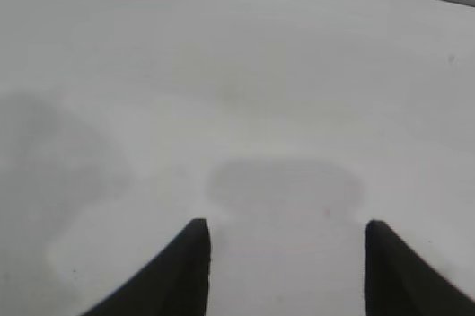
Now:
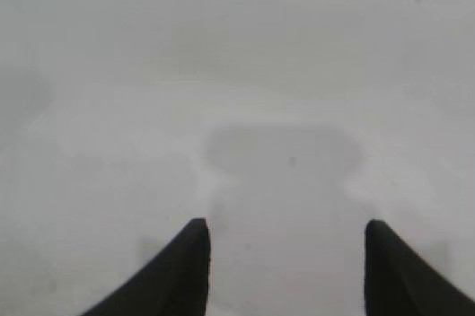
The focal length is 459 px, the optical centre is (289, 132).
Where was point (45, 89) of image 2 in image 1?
[86, 131]
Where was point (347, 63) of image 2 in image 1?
[381, 116]
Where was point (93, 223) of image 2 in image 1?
[125, 267]
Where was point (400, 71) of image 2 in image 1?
[435, 126]
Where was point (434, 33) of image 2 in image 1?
[467, 90]
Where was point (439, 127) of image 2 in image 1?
[473, 182]
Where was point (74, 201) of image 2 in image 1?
[108, 244]
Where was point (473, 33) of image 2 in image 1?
out of view
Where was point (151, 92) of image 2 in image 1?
[189, 138]
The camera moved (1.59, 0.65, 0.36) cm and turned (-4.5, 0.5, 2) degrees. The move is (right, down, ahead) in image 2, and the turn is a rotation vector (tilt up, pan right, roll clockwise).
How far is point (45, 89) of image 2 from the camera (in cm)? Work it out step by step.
Same point in image 1: (86, 131)
Lens distortion: small
With the camera's turn undone = (86, 131) rotated by (4.5, -0.5, -2) degrees = (80, 102)
Disparity in x = 80 − 45 = 35 px
Pixels from centre = 80 − 289 = -209 px
Depth = (focal length × move right − pixels from centre × move ahead) / disparity = (459 × 1.59 − (-209) × 0.36) / 35 = (729.81 − (-75.24)) / 35 = 805.05 / 35 = 23.0 cm
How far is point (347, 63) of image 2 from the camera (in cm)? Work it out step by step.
Same point in image 1: (381, 116)
Lens distortion: small
With the camera's turn undone = (381, 116) rotated by (4.5, -0.5, -2) degrees = (376, 77)
Disparity in x = 376 − 347 = 29 px
Pixels from centre = 376 − 289 = 87 px
Depth = (focal length × move right − pixels from centre × move ahead) / disparity = (459 × 1.59 − 87 × 0.36) / 29 = (729.81 − 31.32) / 29 = 698.49 / 29 = 24.1 cm
